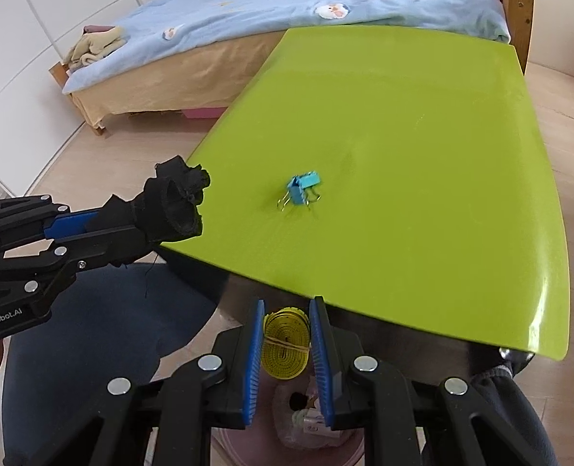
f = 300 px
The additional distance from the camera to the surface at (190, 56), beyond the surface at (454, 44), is 14 inches.
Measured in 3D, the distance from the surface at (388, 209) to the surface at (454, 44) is 17 inches.
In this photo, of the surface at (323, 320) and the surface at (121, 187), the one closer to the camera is the surface at (323, 320).
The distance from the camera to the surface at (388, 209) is 10 inches.
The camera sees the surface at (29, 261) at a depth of 4 inches.
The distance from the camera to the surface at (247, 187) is 12 inches.
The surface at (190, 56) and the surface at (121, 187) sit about 24 inches from each other.
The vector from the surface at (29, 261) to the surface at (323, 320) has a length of 5 inches.
